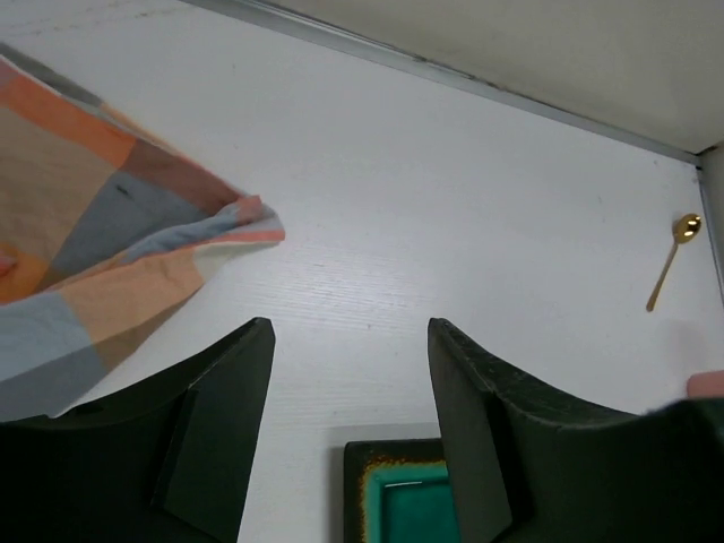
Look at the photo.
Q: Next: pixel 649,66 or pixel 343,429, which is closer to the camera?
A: pixel 343,429
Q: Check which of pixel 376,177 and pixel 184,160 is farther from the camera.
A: pixel 376,177
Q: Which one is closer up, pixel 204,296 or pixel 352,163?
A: pixel 204,296
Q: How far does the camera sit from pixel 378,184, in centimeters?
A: 50.6
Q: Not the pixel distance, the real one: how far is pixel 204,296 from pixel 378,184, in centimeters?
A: 22.8
